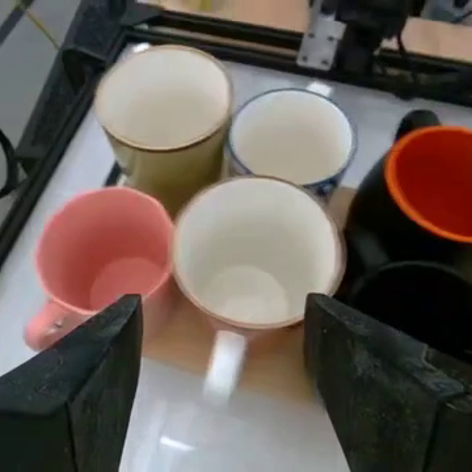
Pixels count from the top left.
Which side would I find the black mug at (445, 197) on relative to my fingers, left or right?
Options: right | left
right
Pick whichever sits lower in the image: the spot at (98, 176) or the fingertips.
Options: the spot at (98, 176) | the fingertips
the fingertips
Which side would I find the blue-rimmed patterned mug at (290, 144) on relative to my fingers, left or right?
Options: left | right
right
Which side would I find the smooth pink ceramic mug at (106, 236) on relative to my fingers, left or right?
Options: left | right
left
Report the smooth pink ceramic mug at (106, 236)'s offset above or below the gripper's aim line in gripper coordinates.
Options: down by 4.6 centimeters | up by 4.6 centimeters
down by 4.6 centimeters
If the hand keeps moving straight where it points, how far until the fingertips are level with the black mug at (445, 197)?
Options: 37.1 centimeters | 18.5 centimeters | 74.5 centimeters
18.5 centimeters
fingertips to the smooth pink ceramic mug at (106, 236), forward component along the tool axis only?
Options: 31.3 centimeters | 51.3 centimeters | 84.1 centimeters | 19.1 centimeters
19.1 centimeters
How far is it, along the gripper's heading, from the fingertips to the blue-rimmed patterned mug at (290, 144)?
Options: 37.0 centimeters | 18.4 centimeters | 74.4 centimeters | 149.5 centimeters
18.4 centimeters
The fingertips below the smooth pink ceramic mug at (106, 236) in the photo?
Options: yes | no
yes
